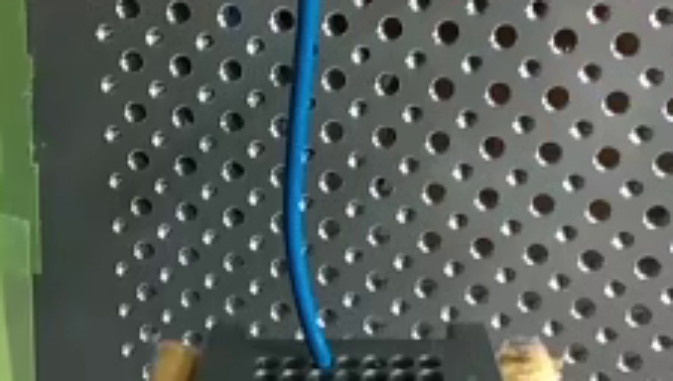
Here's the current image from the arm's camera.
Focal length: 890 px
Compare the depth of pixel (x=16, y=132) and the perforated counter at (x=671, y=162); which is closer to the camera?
Going with the perforated counter at (x=671, y=162).
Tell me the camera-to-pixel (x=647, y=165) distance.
It's roughly 31 cm from the lens.
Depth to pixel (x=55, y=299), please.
Roughly 39 cm from the viewpoint.
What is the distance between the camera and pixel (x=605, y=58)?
I'd estimate 31 cm.
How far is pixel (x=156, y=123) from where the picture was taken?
Roughly 35 cm.
